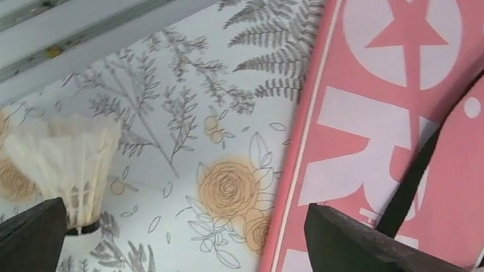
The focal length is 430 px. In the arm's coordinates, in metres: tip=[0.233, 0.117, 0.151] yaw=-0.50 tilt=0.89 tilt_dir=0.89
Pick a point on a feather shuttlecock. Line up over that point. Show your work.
Feather shuttlecock: pixel (65, 161)
Going straight down, the gripper lands at: (139, 188)
Error right in the picture ≈ -0.045 m
Error up in the picture ≈ 0.018 m
Picture right, in the arm's axes = (cos(yaw), sin(yaw)) = (cos(-0.50), sin(-0.50)) = (0.878, -0.479)
Picture up, in the arm's axes = (-sin(yaw), cos(yaw)) = (0.479, 0.878)
Move = error right * picture right + error up * picture up = -0.045 * (0.878, -0.479) + 0.018 * (0.479, 0.878) = (-0.031, 0.037) m
New position = tip + move = (0.233, 0.117) + (-0.031, 0.037) = (0.202, 0.154) m
Length of the move = sqrt((-0.031)^2 + 0.037^2) = 0.048 m
Lined up before the move (within 0.02 m)? 0.048 >= 0.02, so no
